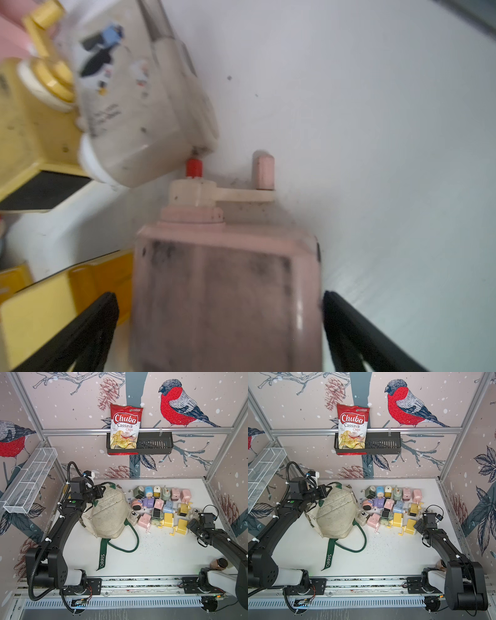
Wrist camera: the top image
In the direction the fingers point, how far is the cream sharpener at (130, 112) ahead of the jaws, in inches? 1.9 in
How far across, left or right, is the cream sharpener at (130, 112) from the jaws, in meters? 0.047 m to the left
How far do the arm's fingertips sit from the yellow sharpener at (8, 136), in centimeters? 14.6 cm
